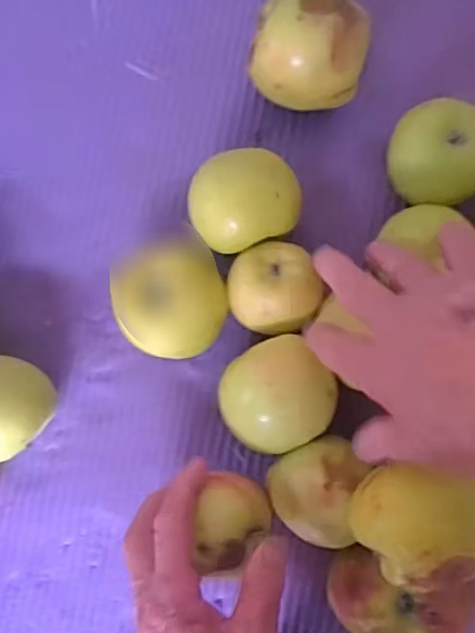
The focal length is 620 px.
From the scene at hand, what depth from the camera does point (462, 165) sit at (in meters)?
0.352

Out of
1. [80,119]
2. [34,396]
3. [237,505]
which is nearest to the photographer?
[237,505]

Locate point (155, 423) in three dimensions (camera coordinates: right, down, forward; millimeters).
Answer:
(-53, 69, 402)

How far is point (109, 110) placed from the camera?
422mm

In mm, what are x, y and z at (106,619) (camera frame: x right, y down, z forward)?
(-85, 196, 398)

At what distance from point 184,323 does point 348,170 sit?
14.5 cm

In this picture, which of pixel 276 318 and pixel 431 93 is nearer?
pixel 276 318

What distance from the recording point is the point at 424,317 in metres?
0.256

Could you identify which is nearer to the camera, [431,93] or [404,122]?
[404,122]

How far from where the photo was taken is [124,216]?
1.368 feet

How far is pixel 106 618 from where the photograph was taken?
39.8cm

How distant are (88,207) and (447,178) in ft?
0.749

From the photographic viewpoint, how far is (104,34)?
1.389ft

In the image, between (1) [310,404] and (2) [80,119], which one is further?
(2) [80,119]

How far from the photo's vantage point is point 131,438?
403 mm

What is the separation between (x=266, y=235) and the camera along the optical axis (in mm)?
362

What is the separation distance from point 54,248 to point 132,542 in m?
0.200

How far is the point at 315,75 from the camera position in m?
0.357

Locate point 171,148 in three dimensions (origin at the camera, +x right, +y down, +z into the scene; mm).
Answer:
(-44, -111, 417)

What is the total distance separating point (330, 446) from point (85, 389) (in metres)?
0.166

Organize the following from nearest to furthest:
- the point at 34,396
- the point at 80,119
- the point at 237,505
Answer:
the point at 237,505
the point at 34,396
the point at 80,119

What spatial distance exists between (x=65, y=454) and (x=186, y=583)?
0.477 feet

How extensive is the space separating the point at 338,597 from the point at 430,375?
0.165m
